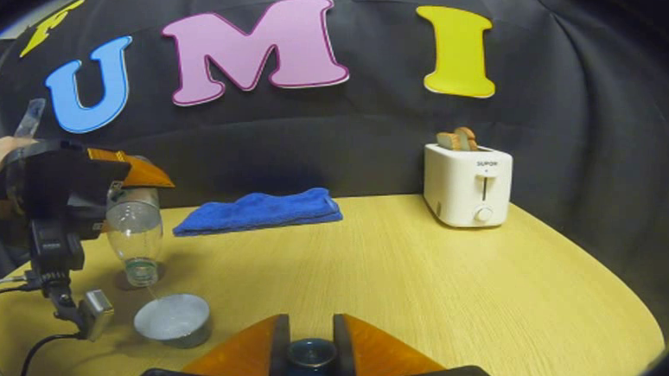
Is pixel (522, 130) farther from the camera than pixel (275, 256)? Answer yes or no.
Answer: yes
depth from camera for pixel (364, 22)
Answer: 46.7 cm
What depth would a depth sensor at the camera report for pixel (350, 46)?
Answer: 49.0 cm
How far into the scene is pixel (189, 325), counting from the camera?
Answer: 21.6 cm
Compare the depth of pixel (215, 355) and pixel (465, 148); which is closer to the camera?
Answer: pixel (215, 355)
